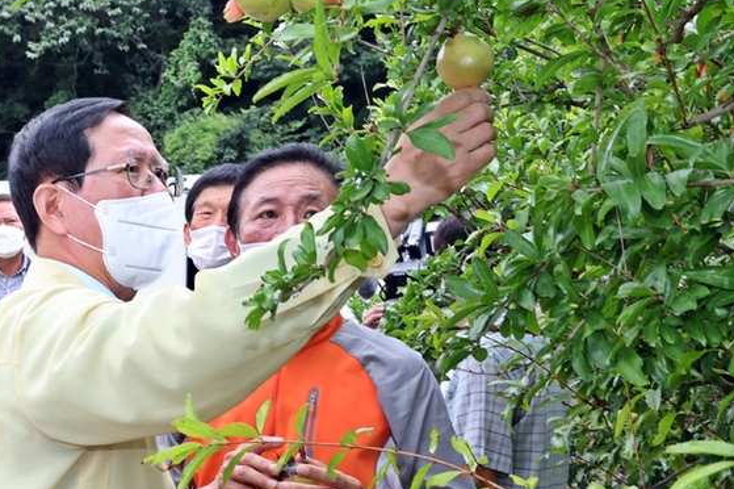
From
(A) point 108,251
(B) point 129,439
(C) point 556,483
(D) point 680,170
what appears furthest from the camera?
(C) point 556,483

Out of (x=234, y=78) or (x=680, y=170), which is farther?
(x=234, y=78)

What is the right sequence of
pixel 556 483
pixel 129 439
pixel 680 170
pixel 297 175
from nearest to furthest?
pixel 680 170
pixel 129 439
pixel 297 175
pixel 556 483

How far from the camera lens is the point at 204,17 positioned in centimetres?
2371

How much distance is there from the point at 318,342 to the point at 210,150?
19.4 m

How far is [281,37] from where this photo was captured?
1.28 metres

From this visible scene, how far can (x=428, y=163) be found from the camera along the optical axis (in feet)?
4.84

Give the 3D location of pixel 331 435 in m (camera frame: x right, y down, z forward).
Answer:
(-0.07, 0.38, 2.39)

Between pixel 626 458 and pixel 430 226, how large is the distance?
1353 centimetres

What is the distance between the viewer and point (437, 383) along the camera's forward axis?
258 centimetres

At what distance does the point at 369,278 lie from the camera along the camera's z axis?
5.00 feet

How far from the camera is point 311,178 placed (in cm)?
266

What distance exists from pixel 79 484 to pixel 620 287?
90cm

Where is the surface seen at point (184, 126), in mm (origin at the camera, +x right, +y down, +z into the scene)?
(-3442, -2222, 22312)

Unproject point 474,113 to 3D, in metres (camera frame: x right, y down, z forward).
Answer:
(0.13, -0.16, 1.47)

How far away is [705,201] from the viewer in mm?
1373

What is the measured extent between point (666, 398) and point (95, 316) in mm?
874

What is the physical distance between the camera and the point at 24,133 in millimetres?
2193

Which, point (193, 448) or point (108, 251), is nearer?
point (193, 448)

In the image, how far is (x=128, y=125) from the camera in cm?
217

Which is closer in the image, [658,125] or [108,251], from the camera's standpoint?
[658,125]

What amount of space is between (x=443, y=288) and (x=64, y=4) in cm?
2186

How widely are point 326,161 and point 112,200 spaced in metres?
0.75
